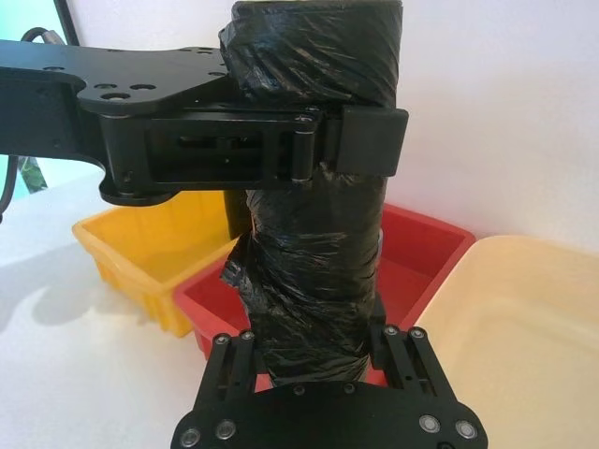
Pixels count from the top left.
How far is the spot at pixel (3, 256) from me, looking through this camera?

It's roughly 19 inches from the lens.

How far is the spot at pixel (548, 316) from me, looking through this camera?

It's roughly 14 inches from the lens.

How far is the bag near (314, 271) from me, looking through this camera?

It's roughly 5 inches from the lens.

